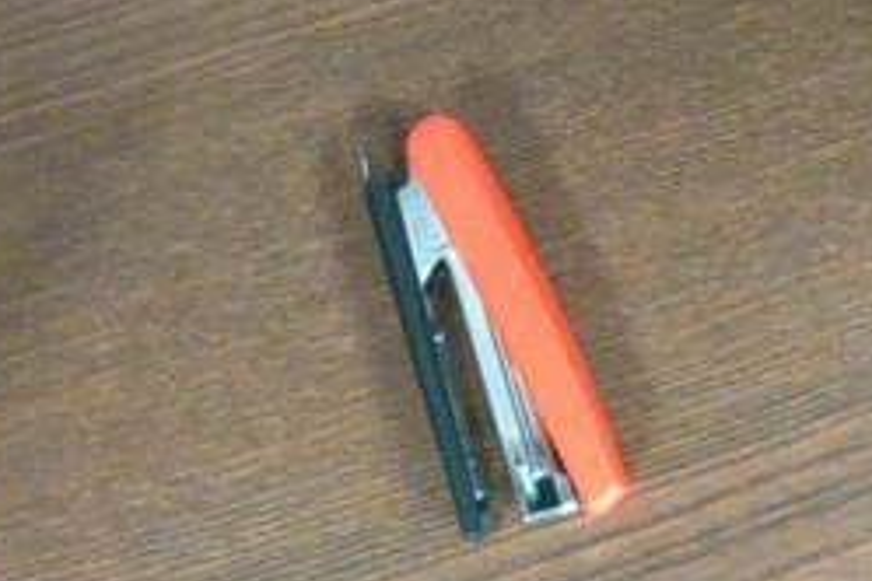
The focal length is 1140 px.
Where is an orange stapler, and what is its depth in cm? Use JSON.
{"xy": [460, 260], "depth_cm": 27.6}
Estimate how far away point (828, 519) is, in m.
0.27
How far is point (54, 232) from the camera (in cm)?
31.8
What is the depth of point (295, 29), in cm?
32.0
